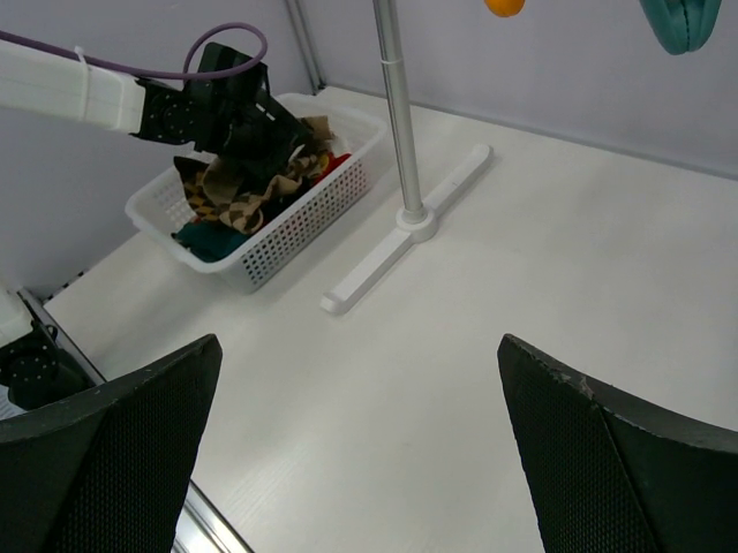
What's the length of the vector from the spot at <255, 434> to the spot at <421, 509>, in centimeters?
19.9 cm

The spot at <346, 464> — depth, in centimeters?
46.1 cm

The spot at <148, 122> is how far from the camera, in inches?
18.6 in

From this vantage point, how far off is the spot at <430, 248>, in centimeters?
62.8 cm

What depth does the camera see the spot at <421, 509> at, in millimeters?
420 mm

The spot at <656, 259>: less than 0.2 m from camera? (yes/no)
no

